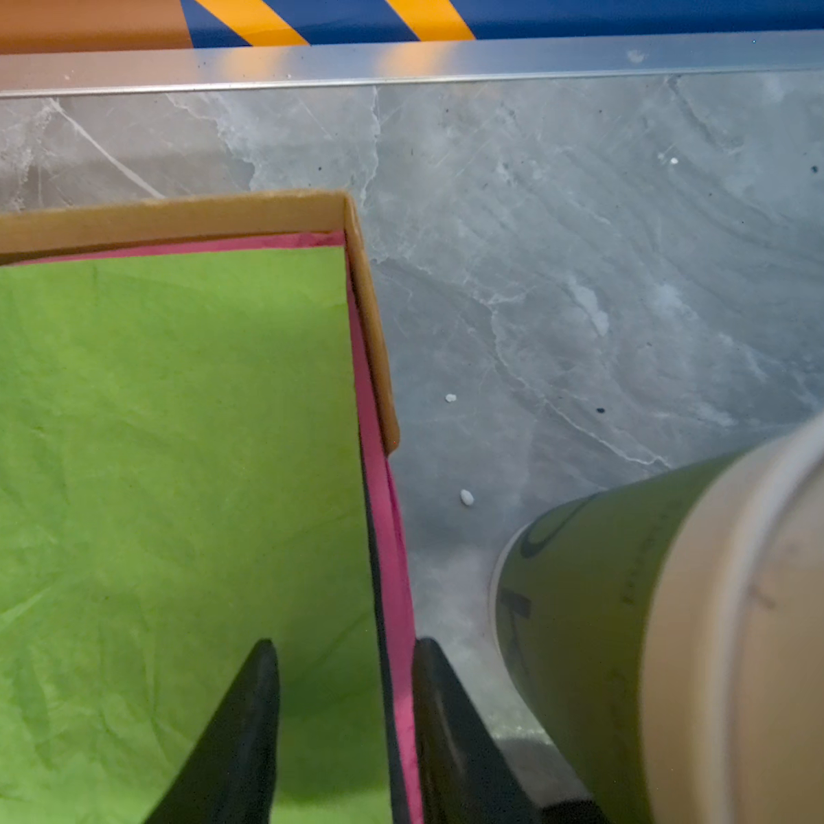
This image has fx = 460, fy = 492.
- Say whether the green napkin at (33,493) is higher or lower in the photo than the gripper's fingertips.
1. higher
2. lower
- 1
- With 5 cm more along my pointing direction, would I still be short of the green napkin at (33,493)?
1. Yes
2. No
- 2
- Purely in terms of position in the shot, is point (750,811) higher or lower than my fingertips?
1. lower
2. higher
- 1
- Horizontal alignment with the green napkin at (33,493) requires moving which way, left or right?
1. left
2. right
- 1
